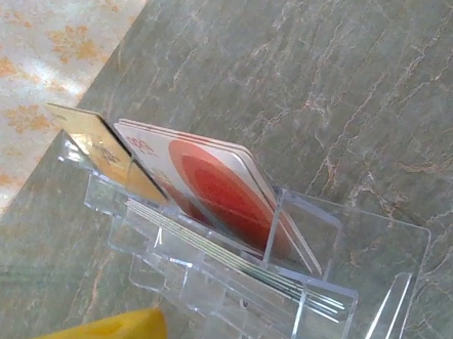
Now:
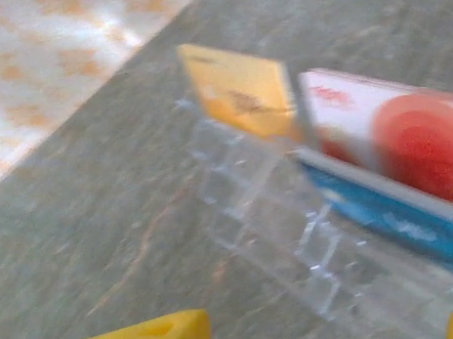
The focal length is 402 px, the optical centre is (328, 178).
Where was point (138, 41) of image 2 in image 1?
[79, 89]
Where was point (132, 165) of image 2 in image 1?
[82, 213]
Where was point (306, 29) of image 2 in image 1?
[210, 56]
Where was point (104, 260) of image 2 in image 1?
[64, 312]
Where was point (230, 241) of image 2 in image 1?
[160, 280]
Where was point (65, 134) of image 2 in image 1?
[29, 190]
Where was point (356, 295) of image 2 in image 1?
[263, 325]
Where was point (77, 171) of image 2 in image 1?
[40, 225]
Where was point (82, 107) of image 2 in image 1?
[41, 160]
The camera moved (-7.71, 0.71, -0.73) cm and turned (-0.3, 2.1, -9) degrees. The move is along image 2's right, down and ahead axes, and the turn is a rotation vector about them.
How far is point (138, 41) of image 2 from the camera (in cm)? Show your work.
Match in image 1: (79, 89)
Lens distortion: small
With the camera's turn undone = (79, 89) rotated by (0.3, -2.1, 9) degrees = (76, 45)
Shift in x = 76 - 138 = -62 px
Pixels from centre = 76 - 328 = -252 px
Depth = (focal length * move right - pixels from centre * move ahead) / shift = (402 * (-7.71) - (-252) * (-0.73)) / (-62) = (-3099.42 - 183.96) / (-62) = -3283.38 / (-62) = 53.0 cm
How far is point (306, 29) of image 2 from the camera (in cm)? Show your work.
Match in image 1: (210, 56)
Lens distortion: small
With the camera's turn undone = (210, 56) rotated by (0.3, -2.1, 9) degrees = (215, 34)
Shift in x = 215 - 306 = -91 px
Pixels from centre = 215 - 328 = -113 px
Depth = (focal length * move right - pixels from centre * move ahead) / shift = (402 * (-7.71) - (-113) * (-0.73)) / (-91) = (-3099.42 - 82.49) / (-91) = -3181.91 / (-91) = 35.0 cm
